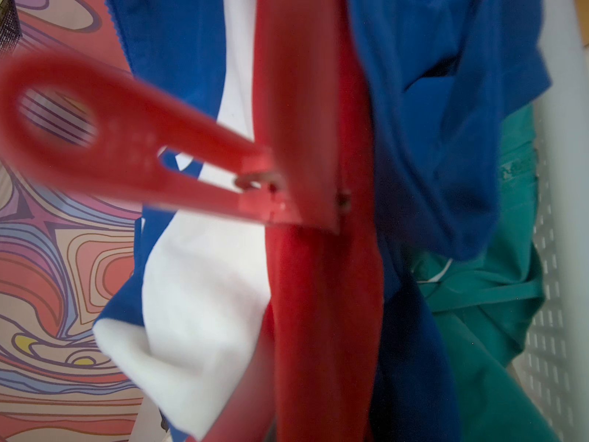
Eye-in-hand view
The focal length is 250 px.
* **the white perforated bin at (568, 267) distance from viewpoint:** 8.3 cm
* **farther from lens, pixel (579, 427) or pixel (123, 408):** pixel (123, 408)
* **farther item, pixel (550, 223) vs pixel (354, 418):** pixel (550, 223)
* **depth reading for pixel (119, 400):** 60.1 cm
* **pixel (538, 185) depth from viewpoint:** 10.1 cm
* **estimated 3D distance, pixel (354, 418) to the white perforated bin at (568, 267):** 9.1 cm
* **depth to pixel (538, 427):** 7.9 cm
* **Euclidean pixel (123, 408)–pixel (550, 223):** 82.3 cm
